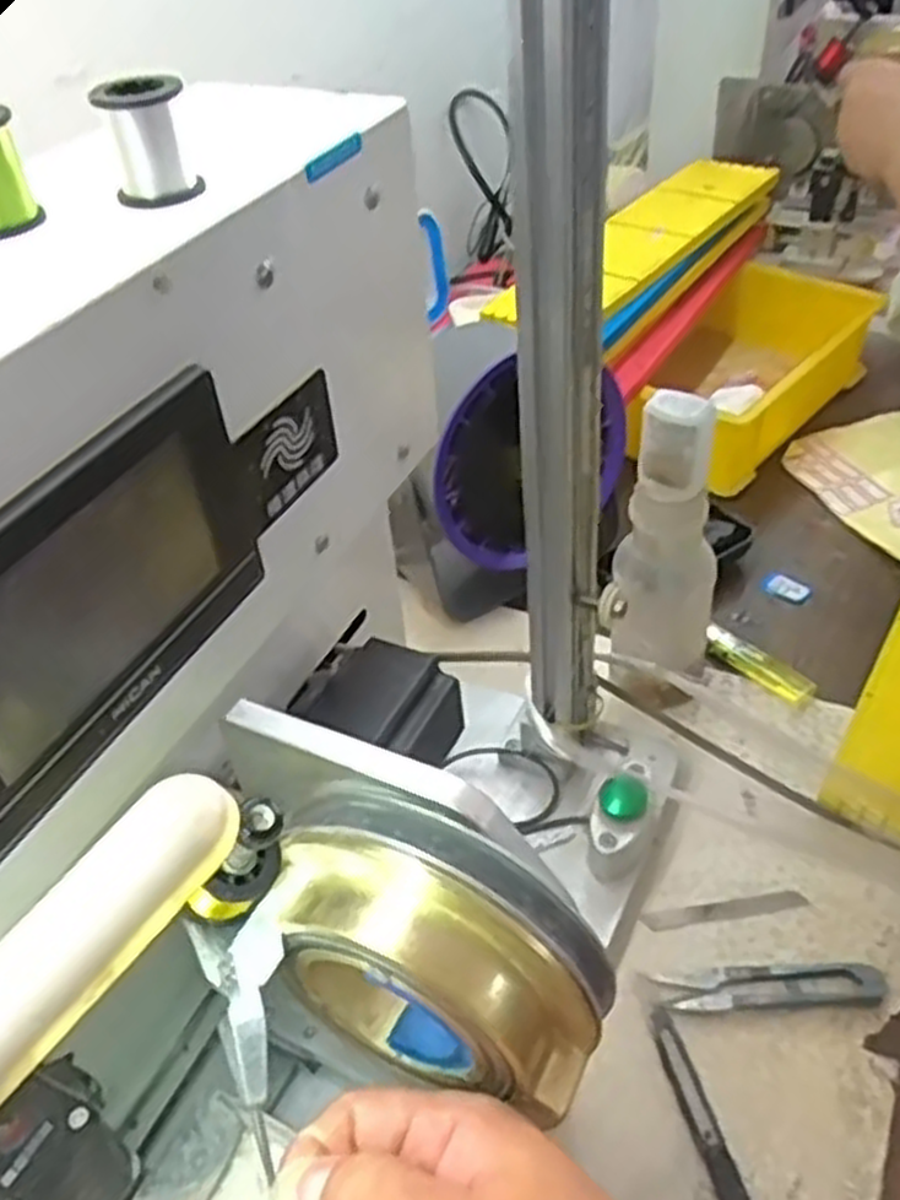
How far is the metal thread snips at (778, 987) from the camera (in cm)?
43.8
